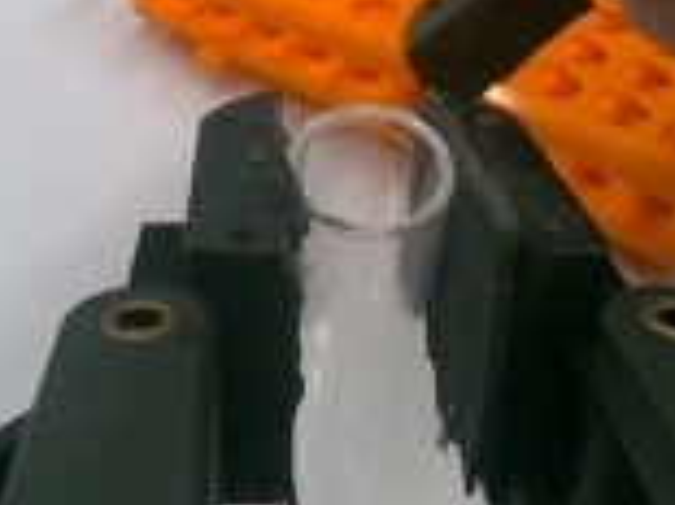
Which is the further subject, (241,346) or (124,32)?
(124,32)

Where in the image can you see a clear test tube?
[350, 311]

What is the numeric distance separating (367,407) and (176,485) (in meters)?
0.049

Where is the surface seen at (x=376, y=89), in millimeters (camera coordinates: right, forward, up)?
(14, 340, 59)

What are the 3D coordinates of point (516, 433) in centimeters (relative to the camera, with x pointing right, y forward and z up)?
(1.5, 8.6, -1.6)

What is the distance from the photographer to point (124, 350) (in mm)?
70

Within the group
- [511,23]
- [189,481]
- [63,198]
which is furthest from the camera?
[63,198]

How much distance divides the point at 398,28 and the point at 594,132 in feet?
0.246

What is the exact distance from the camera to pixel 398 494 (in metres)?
0.263

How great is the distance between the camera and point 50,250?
30.7 cm

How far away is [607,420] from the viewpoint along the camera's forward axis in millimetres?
78

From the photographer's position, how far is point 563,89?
1.026 ft

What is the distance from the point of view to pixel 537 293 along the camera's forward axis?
0.080 metres

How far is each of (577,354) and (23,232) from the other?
0.857 feet

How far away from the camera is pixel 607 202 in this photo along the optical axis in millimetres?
310

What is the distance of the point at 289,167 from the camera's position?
90mm

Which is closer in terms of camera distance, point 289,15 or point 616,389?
point 616,389

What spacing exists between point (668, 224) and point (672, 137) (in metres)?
0.027
